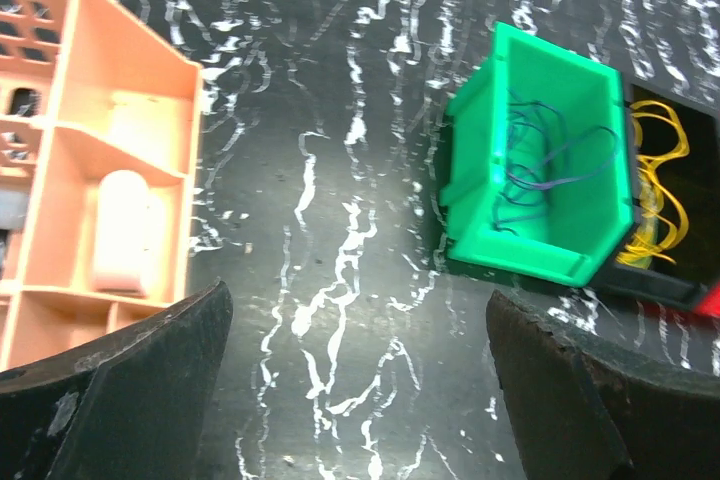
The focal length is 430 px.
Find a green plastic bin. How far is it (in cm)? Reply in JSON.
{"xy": [527, 70], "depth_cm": 35.7}
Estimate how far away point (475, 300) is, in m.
0.349
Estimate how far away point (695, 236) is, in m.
0.389
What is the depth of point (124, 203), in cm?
22.9
